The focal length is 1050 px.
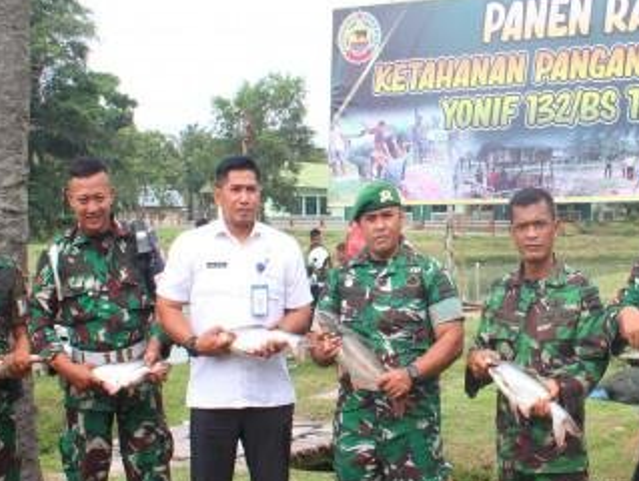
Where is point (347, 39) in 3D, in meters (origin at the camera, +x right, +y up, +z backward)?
(0.44, 3.17, -16.47)

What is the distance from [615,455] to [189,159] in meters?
51.4

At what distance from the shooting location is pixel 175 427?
980 cm

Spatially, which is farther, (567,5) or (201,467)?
(567,5)

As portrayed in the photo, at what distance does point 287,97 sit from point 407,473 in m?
49.1

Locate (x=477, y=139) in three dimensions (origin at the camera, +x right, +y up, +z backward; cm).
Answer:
(232, 148, -1526)

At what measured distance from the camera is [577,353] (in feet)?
12.9

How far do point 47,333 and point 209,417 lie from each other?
80 cm

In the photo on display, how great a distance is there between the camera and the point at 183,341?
454cm

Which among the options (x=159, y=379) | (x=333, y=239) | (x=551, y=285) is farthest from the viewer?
(x=333, y=239)

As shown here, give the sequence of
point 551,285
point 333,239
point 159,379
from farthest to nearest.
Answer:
point 333,239 > point 159,379 > point 551,285

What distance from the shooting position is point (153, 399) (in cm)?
479

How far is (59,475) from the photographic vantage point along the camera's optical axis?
7.67 meters

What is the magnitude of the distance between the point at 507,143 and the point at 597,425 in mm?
7115

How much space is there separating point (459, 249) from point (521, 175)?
8780mm

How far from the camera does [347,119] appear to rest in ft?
54.5

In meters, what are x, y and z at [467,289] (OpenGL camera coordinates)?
(2.84, -0.94, -20.11)

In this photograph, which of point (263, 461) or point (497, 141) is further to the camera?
point (497, 141)

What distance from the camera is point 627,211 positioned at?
23.3 meters

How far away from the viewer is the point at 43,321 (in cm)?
478

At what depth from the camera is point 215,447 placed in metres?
4.62

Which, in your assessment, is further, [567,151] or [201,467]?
[567,151]

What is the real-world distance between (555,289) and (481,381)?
18.3 inches
